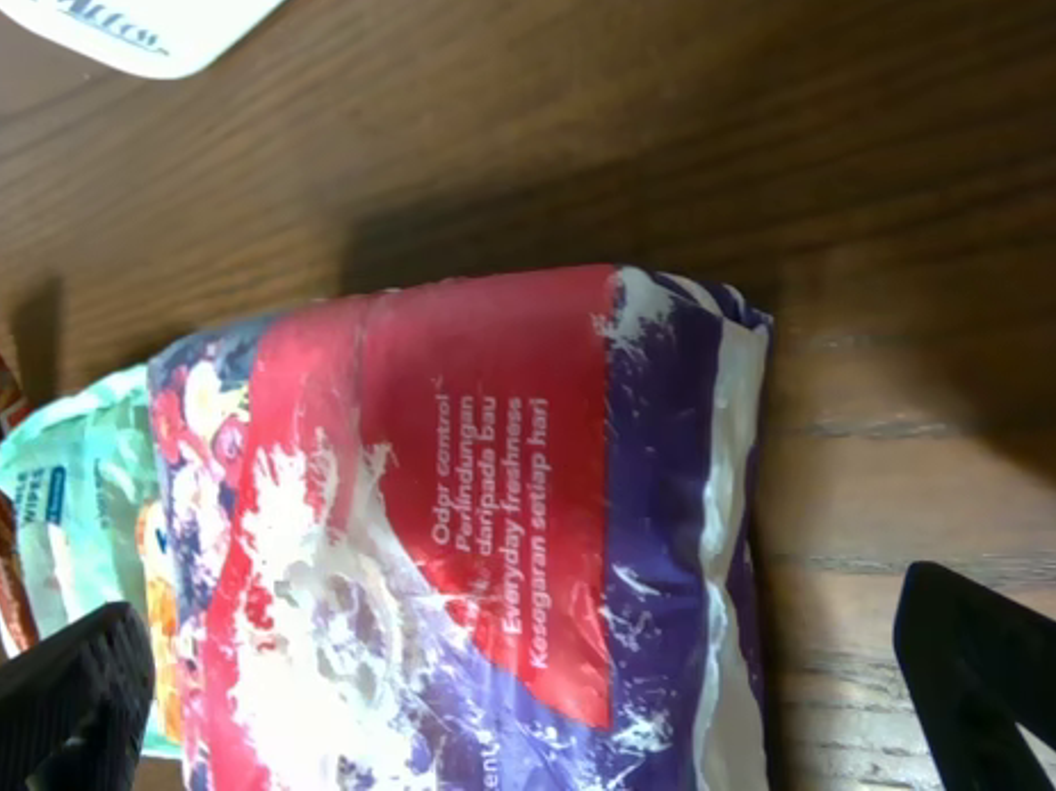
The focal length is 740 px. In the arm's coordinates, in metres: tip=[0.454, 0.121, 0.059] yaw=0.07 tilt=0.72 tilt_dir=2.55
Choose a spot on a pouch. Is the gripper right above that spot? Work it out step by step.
Pouch: at (509, 518)
Going straight down, the gripper lands at: (543, 626)
Gap right in the image ~ -0.006 m
Gap up in the image ~ 0.014 m
Image right, in the arm's axes = (cos(yaw), sin(yaw)) = (cos(0.07), sin(0.07)) = (0.998, 0.070)
Image up, in the arm's axes = (-sin(yaw), cos(yaw)) = (-0.070, 0.998)
Move = gap right * image right + gap up * image up = -0.006 * (0.998, 0.070) + 0.014 * (-0.070, 0.998) = (-0.007, 0.014) m
Target = tip + move = (0.454, 0.121) + (-0.007, 0.014) = (0.447, 0.135) m
Distance to move = sqrt((-0.007)**2 + 0.014**2) = 0.016 m
Lined up (within 0.02 m)? 0.016 < 0.02, so yes
